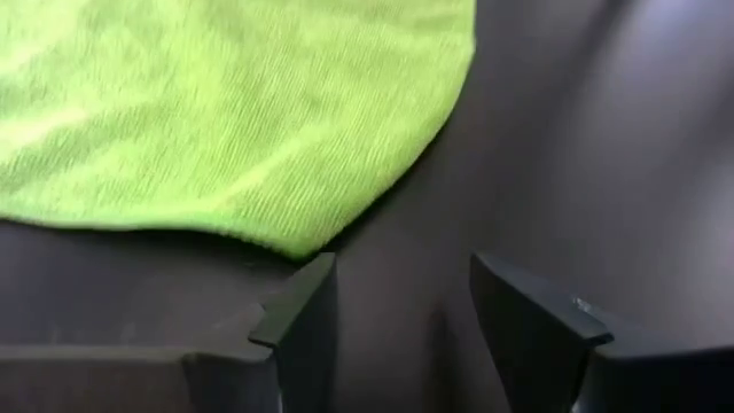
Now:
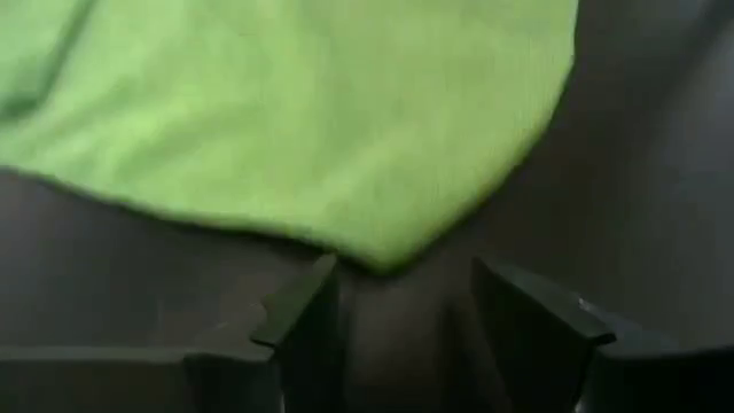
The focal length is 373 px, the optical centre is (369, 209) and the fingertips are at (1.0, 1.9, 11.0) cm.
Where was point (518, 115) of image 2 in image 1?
[423, 104]
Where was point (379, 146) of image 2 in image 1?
[289, 141]
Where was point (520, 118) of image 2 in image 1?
[424, 108]
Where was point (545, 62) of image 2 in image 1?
[446, 55]
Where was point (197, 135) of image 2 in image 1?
[95, 140]
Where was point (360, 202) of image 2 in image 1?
[274, 197]
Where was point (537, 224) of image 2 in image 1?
[454, 212]
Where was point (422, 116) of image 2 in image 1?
[331, 110]
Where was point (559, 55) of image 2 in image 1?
[459, 49]
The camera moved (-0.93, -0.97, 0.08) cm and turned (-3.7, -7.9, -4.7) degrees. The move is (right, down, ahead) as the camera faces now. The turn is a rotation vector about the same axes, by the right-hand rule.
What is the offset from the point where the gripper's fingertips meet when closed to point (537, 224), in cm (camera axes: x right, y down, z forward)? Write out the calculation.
Same point in image 1: (454, 212)
Lens distortion: small
With the camera's turn undone = (454, 212) rotated by (3.7, 7.9, 4.7) degrees = (511, 197)
Shift in y = 197 - 224 = -27 px
Pixels from centre = 197 - 209 = -12 px
Depth = (focal length · move down - pixels from centre · move ahead) / shift = (373 · (-0.97) - (-12) · 0.08) / (-27) = (-361.81 - (-0.96)) / (-27) = -360.85 / (-27) = 13.4 cm
Right of the camera = (x - centre x) · depth / focal length = (537 - 369) · 13.4 / 373 = 6.0 cm
Down from the camera = (y - centre y) · depth / focal length = (224 - 209) · 13.4 / 373 = 0.5 cm
From the fingertips = (right, down, depth) - fingertips = (6.0, 0.5, 13.4) - (1.0, 1.9, 11.0) = (5.0, -1.4, 2.4) cm
Would the fingertips close on that exact spot? no
